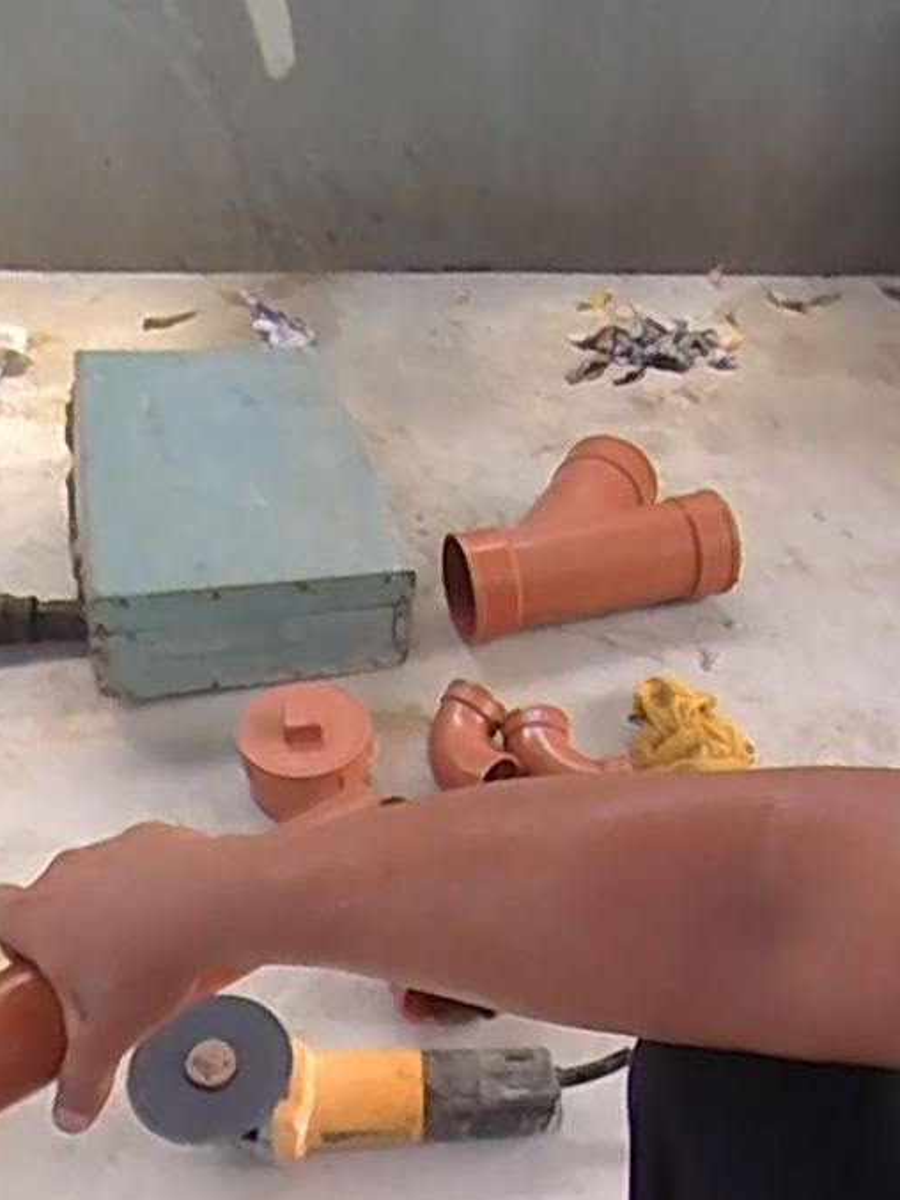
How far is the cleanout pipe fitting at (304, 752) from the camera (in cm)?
98.5
